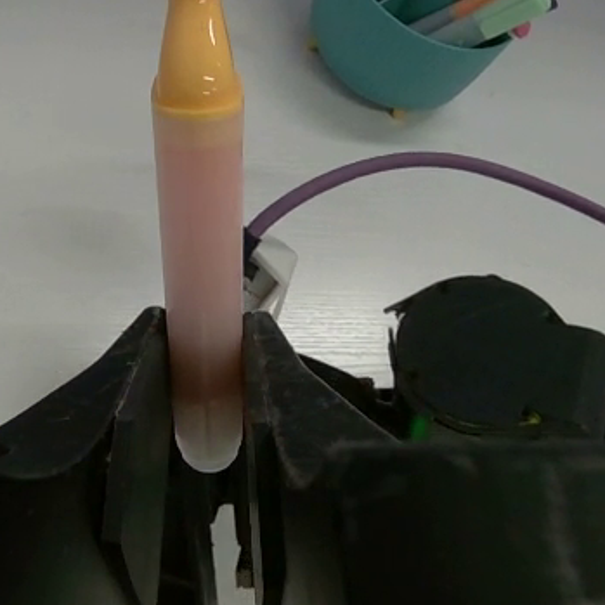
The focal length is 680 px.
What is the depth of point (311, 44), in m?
0.546
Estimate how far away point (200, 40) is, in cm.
9.6
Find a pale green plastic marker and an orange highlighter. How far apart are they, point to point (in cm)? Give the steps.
Pale green plastic marker: pixel (526, 4), depth ≈ 43.8 cm
Orange highlighter: pixel (198, 87), depth ≈ 9.9 cm
Difference in the image plane ≈ 23.7 cm
Depth difference = 43.8 − 9.9 = 33.9 cm
Total distance = √(difference in the image plane² + depth difference²) = √(23.7² + 33.9²) = 41.4 cm
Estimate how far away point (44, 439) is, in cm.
7.9
